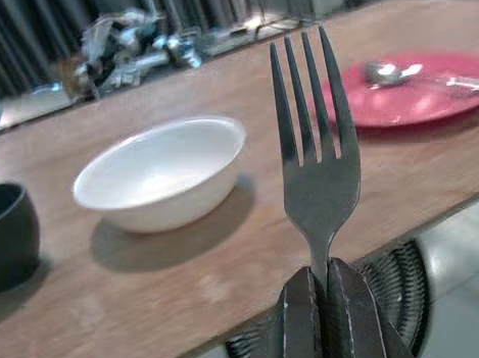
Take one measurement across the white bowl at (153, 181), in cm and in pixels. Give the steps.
Real span ≈ 14.3 cm
Edges: (88, 207), (241, 148)
Span in the image = √((241 − 88)² + (207 − 148)²) = 164 px
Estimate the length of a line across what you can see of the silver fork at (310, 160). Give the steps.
Real span ≈ 2.3 cm
Edges: (283, 163), (359, 156)
Span in the image = √((359 − 283)² + (163 − 156)²) = 76 px
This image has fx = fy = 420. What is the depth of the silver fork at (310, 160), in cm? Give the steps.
Depth = focal length × real span / span in the image = 420 × 2.3 / 76 = 12.7 cm
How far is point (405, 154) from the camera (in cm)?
37.4
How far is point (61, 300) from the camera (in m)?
0.307
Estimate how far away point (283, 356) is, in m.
0.071
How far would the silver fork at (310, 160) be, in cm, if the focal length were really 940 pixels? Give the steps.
Depth = focal length × real span / span in the image = 940 × 2.3 / 76 = 28.4 cm
